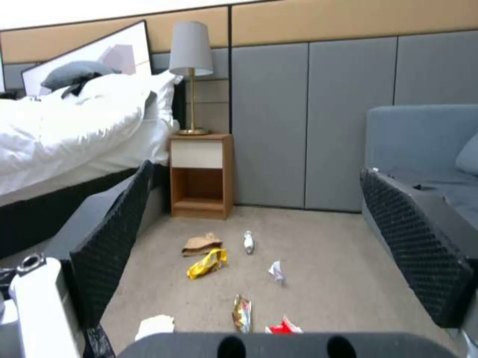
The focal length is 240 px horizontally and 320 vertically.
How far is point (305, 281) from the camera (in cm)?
101.9
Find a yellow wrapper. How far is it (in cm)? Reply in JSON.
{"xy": [214, 260], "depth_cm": 107.8}
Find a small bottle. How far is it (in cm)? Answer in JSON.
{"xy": [248, 235], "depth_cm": 128.5}
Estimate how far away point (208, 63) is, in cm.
163.3
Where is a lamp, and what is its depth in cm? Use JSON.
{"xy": [191, 58], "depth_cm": 156.1}
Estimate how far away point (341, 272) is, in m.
1.075
